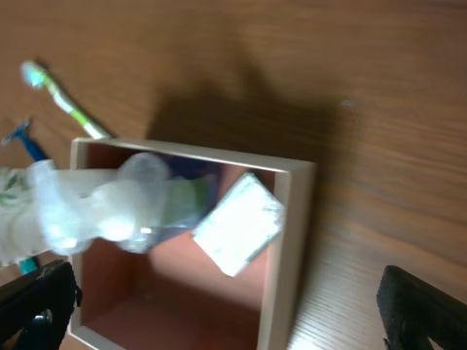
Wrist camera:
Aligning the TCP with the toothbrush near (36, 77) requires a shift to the left.
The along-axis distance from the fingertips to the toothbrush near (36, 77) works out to 13.8 inches.
